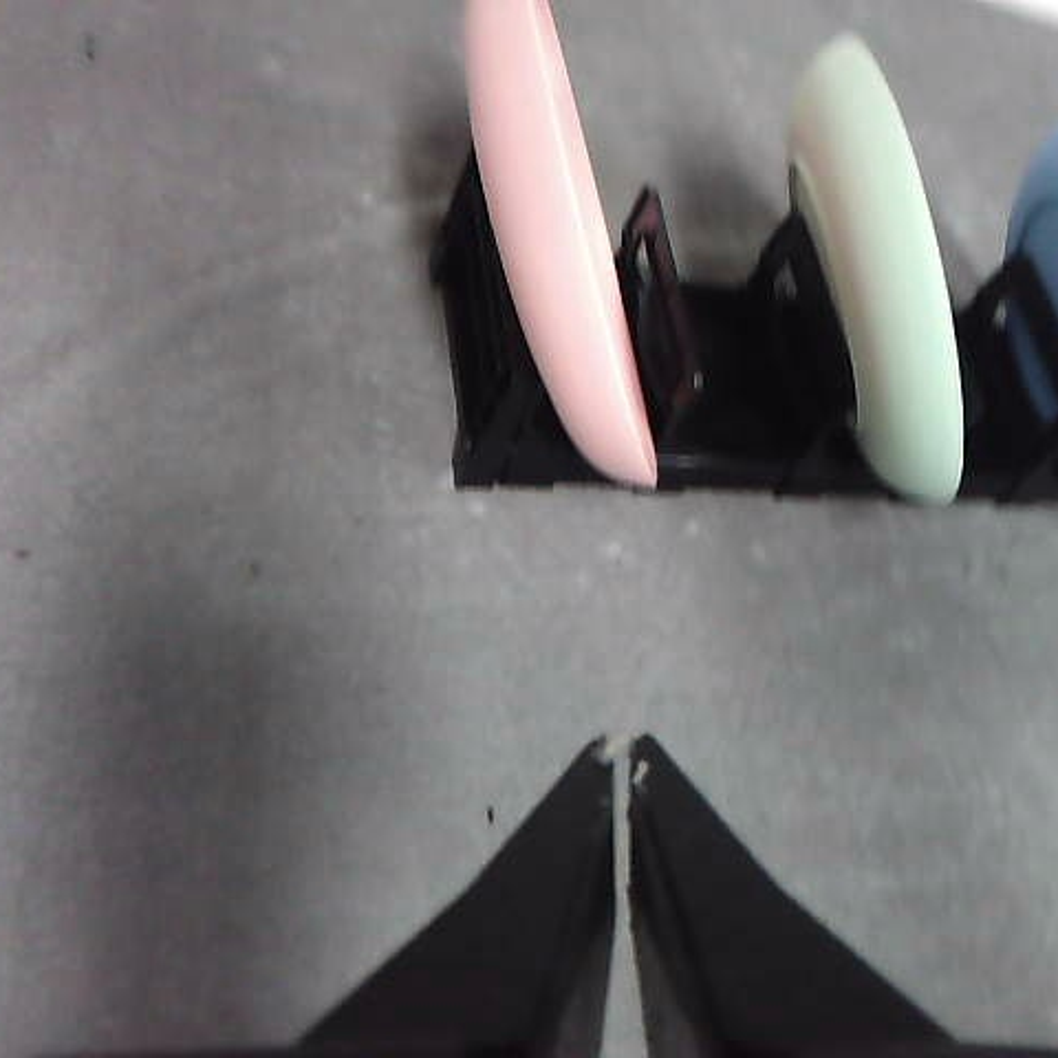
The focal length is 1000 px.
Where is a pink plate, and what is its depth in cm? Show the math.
Position in the image: (534, 166)
Edges: (502, 258), (607, 231)
Size in pixels = √((607 − 502)² + (258 − 231)²) = 108 px
Real size ≈ 3.4 cm
Distance = focal length × real size ÷ size in pixels = 1000 × 3.4 ÷ 108 = 31.5 cm
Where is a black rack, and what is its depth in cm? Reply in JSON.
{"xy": [746, 375], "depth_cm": 49.5}
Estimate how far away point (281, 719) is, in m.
0.345
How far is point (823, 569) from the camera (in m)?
0.470
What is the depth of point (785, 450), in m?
0.468
